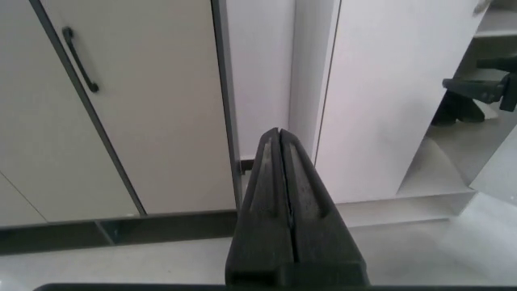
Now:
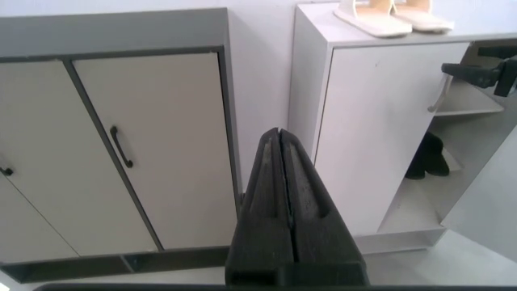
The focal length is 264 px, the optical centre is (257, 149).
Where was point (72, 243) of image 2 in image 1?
[36, 204]
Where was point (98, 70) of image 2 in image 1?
out of view
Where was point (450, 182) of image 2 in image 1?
[480, 135]
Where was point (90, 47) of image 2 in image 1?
out of view
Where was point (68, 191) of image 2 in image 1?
[24, 129]
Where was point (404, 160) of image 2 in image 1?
[434, 91]
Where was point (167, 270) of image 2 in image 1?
[153, 243]
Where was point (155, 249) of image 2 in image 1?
[136, 213]
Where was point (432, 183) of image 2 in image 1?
[457, 142]
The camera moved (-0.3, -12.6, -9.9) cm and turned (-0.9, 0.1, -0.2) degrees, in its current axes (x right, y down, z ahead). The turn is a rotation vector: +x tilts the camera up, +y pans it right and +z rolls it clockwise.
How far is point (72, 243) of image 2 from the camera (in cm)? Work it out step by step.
Same point in image 1: (36, 204)
Lens distortion: small
With the camera's turn undone = (36, 204) rotated by (0.9, -0.1, 0.2) degrees = (36, 199)
Shift in y = 199 − 243 = -44 px
Pixels from centre = 199 − 149 = 50 px
Depth = (focal length × move down − pixels from centre × move ahead) ÷ shift = (264 × (-12.6) − 50 × (-9.9)) ÷ (-44) = (-3326.4 − (-495)) ÷ (-44) = -2831.4 ÷ (-44) = 64.4 cm
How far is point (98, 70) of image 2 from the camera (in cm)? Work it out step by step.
Same point in image 1: out of view, so can't triangulate
Estimated depth ≈ 39.5 cm
